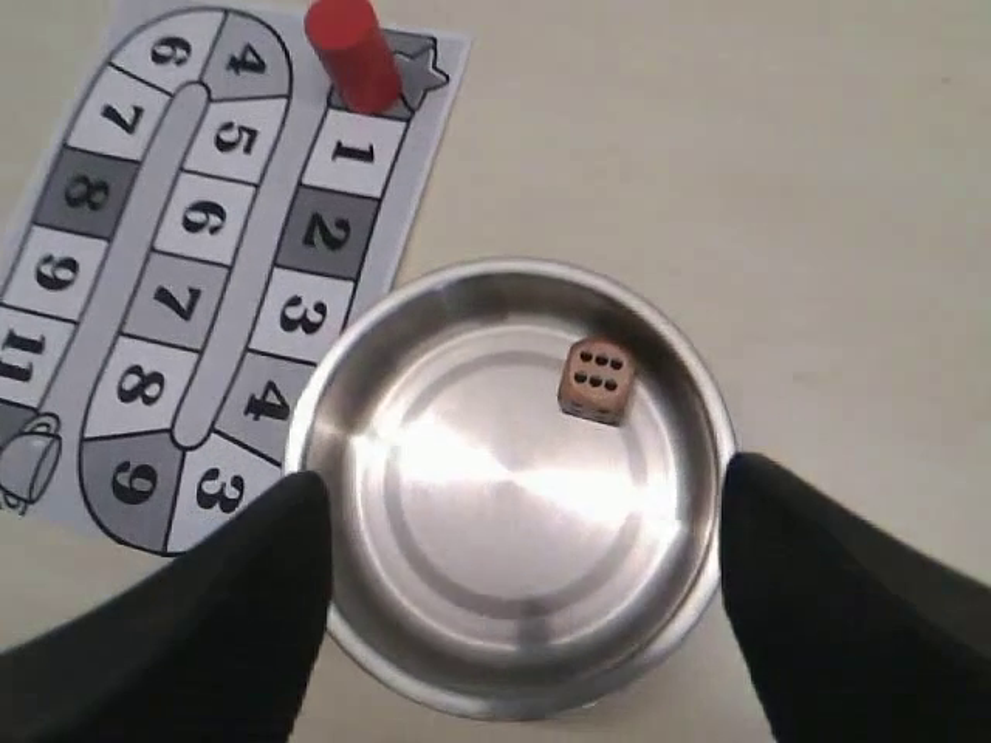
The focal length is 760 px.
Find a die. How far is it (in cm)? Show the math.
Location: (596, 378)
Opposite edges: (586, 419), (608, 341)
Size in the image = sqrt((608 - 586)**2 + (419 - 341)**2) = 81 px
Actual size ~ 3.6 cm
Depth = focal length * actual size / size in the image = 760 * 3.6 / 81 = 33.8 cm
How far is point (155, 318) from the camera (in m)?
0.38
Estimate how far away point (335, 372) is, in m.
0.32
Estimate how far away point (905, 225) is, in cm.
35.6
